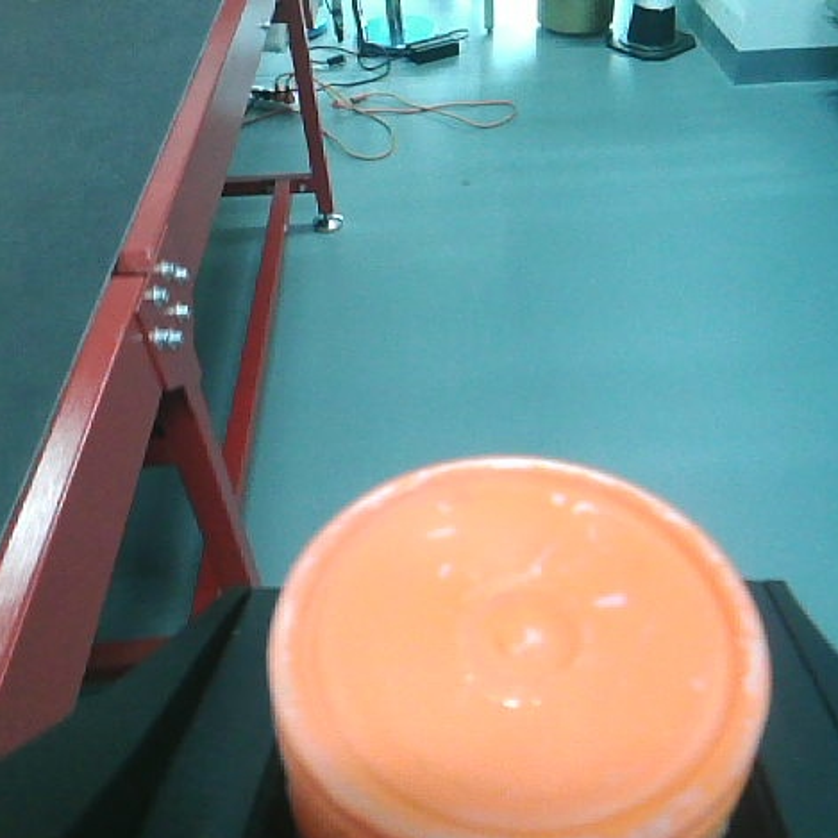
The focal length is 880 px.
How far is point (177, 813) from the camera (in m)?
0.084
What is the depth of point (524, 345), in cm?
188.2
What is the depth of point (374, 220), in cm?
228.7
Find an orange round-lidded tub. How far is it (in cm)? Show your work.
Location: (519, 654)
Opposite edges: (268, 657), (769, 657)
Apparent span = 769 − 268 = 501 px
Real span ≈ 4.8 cm
Depth = focal length × real span / apparent span = 880 × 4.8 / 501 = 8.4 cm
